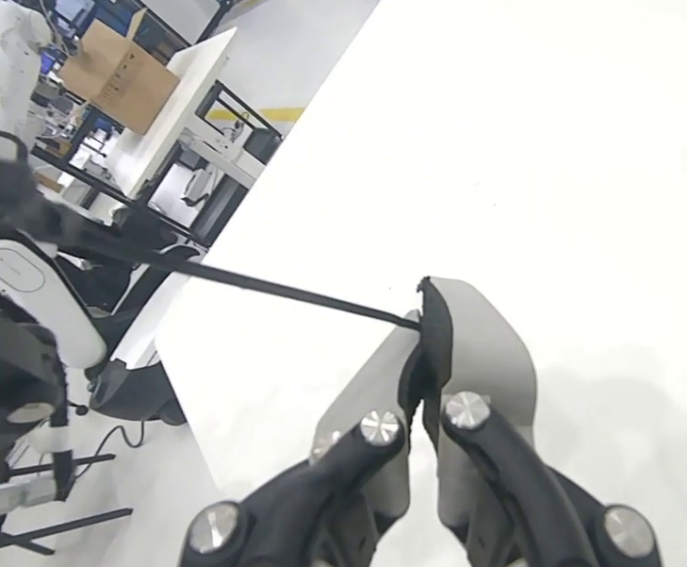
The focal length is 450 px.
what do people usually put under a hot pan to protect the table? a trivet or heatproof mat
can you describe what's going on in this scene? a robot gripper with grey fingertips is over a big white tabletop, with a thin black strip running from its tips off to the left. the view is tilted, and the background looks like a workshop or lab with more tables and equipment.
checking depth order, the cardboard box near (122, 73) or pixel (683, 456) nearer the camera? Reply in plain English. Looking at the cardboard box near (122, 73) and pixel (683, 456), the camera sits closer to pixel (683, 456).
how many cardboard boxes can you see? there's one cardboard box.
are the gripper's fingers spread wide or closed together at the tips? closed together at the tips
